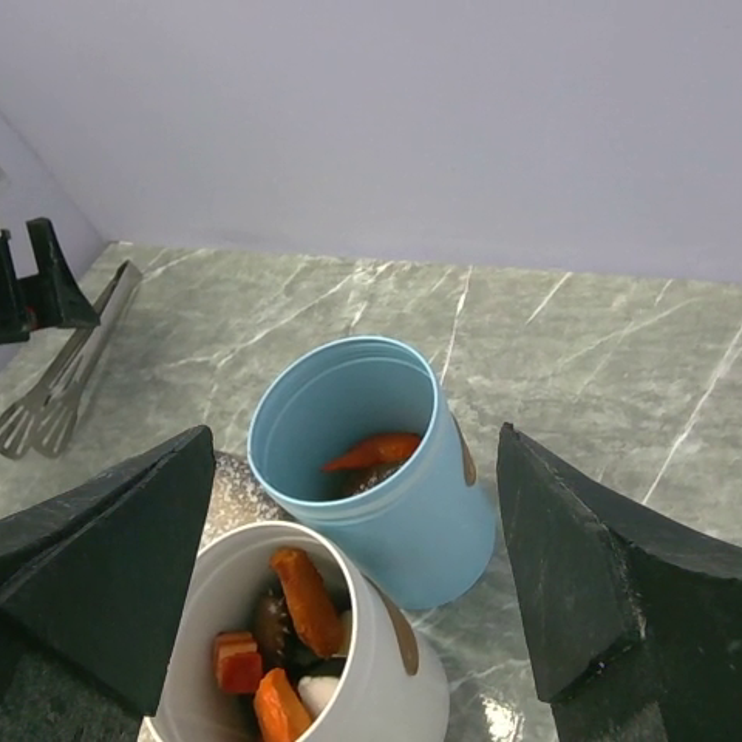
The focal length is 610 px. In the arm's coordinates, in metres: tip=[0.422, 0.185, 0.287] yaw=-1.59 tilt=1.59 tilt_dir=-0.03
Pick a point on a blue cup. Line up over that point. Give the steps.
Blue cup: pixel (418, 532)
Where the gripper would land: (527, 697)
Offset right in the image ≈ -0.032 m
Offset up in the image ≈ 0.061 m
Image right, in the arm's axes = (cos(yaw), sin(yaw)) = (cos(-1.59), sin(-1.59)) = (-0.019, -1.000)
Image up, in the arm's axes = (-sin(yaw), cos(yaw)) = (1.000, -0.019)
Move = offset right × image right + offset up × image up = -0.032 × (-0.019, -1.000) + 0.061 × (1.000, -0.019) = (0.062, 0.031) m
Target = tip + move = (0.422, 0.185) + (0.062, 0.031) = (0.484, 0.216) m
Length of the move = √(0.062² + 0.031²) = 0.069 m
Lined up before the move (within 0.02 m)? 0.069 ≥ 0.02, so no
